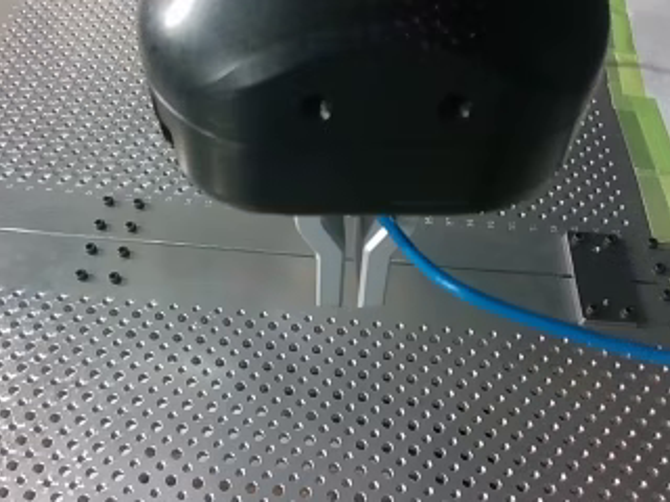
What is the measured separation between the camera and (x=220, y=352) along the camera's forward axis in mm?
530

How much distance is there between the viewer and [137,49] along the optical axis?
770 millimetres

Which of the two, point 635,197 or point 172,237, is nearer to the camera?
point 172,237

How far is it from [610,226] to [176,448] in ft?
1.494

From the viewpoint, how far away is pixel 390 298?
0.573 metres

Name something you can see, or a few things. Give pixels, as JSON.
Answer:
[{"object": "cable", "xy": [520, 314]}]

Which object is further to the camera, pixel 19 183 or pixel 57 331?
pixel 19 183

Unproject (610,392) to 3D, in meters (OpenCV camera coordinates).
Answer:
(0.224, 0.115, 0.530)

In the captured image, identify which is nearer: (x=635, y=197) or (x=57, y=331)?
(x=57, y=331)

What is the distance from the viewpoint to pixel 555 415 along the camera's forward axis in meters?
0.515

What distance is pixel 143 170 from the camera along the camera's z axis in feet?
2.133

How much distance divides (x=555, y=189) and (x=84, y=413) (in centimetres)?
49.5

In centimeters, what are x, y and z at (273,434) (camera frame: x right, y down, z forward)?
(-4.8, 14.3, 48.9)

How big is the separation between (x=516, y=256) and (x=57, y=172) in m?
0.463

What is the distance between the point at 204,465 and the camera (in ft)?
1.543

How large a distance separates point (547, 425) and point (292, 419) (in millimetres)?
201

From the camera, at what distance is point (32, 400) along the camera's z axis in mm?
494

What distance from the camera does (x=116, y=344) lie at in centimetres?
52.8
